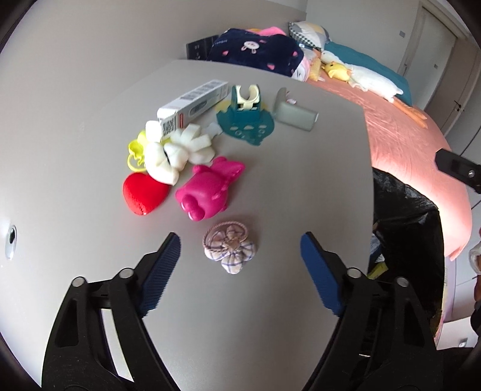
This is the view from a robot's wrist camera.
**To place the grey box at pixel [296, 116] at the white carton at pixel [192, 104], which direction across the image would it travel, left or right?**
left

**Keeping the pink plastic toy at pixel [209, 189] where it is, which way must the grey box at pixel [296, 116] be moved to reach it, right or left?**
left

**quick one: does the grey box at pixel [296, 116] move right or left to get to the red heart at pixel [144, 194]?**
left

